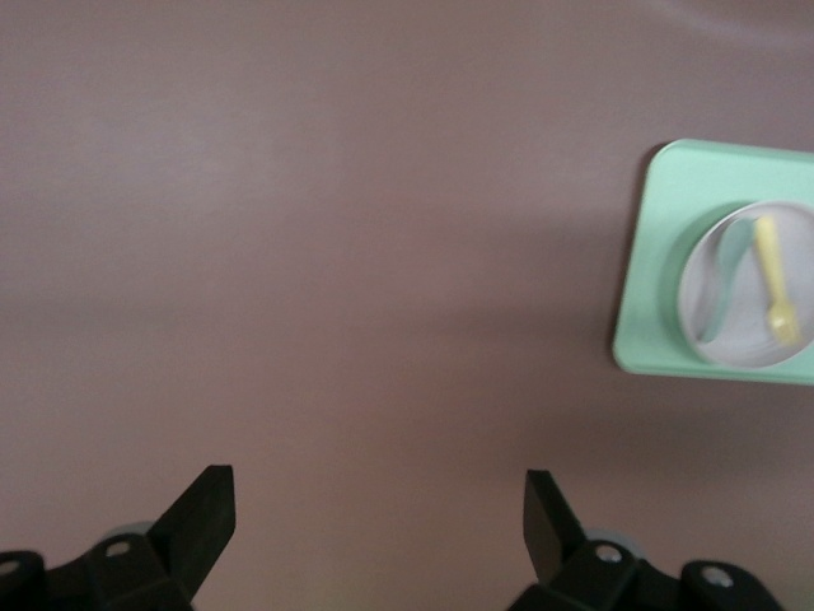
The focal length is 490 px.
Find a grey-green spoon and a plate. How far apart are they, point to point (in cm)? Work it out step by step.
Grey-green spoon: at (739, 234), depth ≈ 54.4 cm
Plate: at (744, 344), depth ≈ 58.3 cm
Gap in the image plane ≈ 12.9 cm
Depth gap = 58.3 - 54.4 = 3.9 cm
Distance = sqrt(gap in the image plane^2 + depth gap^2) = sqrt(12.9^2 + 3.9^2) = 13.5 cm
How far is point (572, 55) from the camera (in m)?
0.510
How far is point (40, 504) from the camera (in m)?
0.581
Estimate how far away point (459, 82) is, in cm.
50.8
